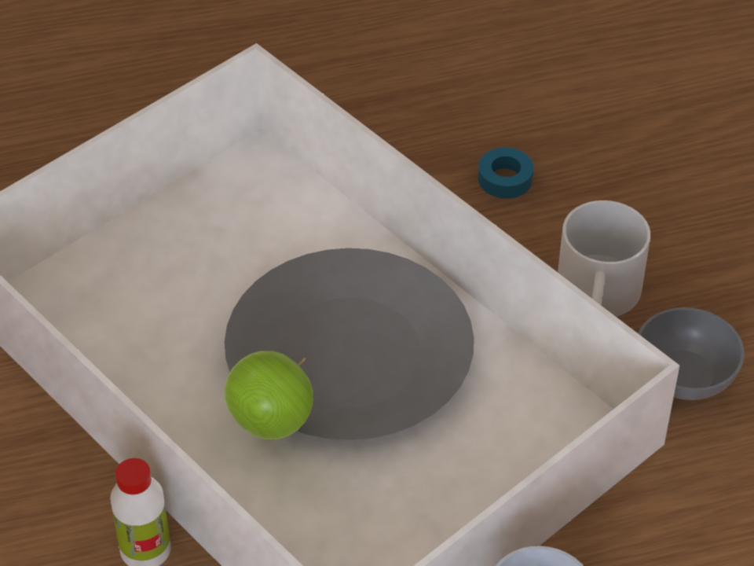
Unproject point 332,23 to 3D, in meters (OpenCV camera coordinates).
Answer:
(-0.052, -0.306, 2.176)

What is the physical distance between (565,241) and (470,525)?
0.382 meters

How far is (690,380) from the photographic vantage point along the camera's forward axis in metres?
1.813

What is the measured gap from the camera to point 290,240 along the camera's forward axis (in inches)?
76.36

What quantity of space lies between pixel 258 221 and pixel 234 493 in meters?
0.351

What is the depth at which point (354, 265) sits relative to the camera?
1.894m

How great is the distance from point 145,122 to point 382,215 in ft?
0.869

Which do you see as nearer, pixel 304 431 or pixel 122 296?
pixel 304 431

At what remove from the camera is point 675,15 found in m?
2.187

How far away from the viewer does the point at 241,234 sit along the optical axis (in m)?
1.945

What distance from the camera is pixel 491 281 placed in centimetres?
184.2

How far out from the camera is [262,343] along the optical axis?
183.3 centimetres

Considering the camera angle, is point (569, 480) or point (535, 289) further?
point (535, 289)

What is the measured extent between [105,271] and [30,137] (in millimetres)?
228

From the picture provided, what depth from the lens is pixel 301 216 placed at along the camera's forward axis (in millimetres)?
1962

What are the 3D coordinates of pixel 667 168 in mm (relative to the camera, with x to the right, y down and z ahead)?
(317, -125, 2016)

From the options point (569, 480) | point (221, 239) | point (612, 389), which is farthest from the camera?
point (221, 239)
